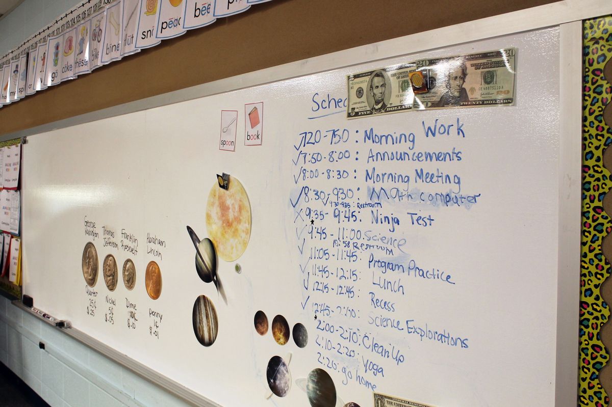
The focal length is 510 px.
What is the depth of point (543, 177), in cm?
134.1
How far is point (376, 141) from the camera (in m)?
1.613
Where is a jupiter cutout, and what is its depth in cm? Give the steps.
Position in the image: (205, 321)
Edges: (202, 295), (207, 346)
Apparent size = √((207 − 202)² + (346 − 295)²) = 51 px
Real size ≈ 21.5 cm
Distance from the camera = focal length × real size / apparent size = 510 × 21.5 / 51 = 215.0 cm
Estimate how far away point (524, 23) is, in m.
1.359
